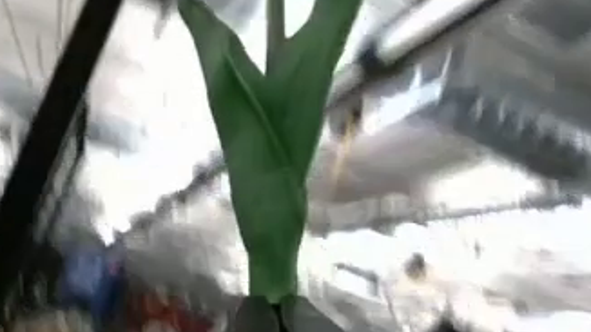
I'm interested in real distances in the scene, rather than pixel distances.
As the crow flies, the point at (9,249) to the point at (568,73) is 3.1 m.
In camera coordinates, the point at (75,78) has a depth of 0.6 m.
The depth of the point at (9,249) is 0.6 m.
The straight-line distance between the point at (93,311) and the point at (229,8) is 1.6 m.
Between the point at (96,22) and the point at (93,311), the object deeper in the scene is the point at (93,311).
